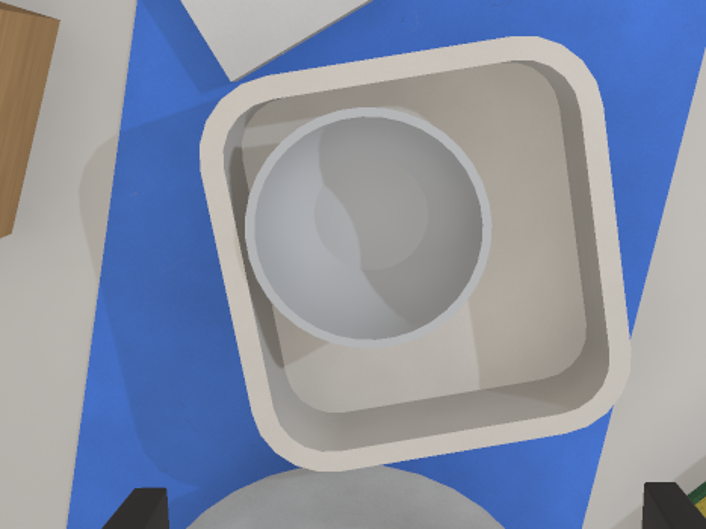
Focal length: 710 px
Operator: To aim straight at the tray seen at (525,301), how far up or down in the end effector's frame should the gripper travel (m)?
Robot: 0.020 m up
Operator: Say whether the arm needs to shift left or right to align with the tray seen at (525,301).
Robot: Right
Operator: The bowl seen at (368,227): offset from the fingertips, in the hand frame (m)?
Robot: 0.014 m to the left, 0.050 m up and 0.105 m forward
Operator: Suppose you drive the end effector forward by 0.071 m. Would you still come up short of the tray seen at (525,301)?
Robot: Yes
